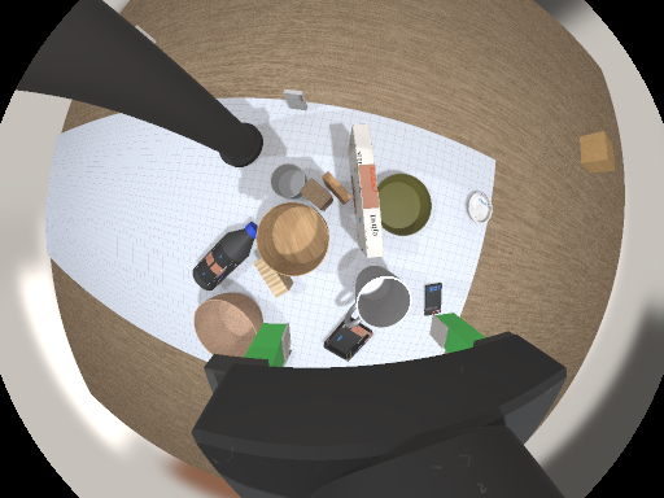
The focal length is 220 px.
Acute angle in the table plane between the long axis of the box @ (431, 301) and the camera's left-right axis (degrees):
83°
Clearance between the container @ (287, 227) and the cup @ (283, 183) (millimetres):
11 mm
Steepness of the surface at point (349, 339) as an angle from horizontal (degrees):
1°
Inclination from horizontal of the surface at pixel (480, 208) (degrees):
1°
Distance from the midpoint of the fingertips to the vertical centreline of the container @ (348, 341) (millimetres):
184 mm
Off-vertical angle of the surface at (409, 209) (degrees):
90°
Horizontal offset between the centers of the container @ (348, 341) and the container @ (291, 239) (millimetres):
229 mm
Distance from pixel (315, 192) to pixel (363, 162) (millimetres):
74 mm
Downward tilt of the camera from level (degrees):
81°
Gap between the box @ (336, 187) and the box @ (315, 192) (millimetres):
9 mm
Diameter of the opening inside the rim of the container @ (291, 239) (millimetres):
109 mm
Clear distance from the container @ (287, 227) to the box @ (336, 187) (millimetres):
40 mm
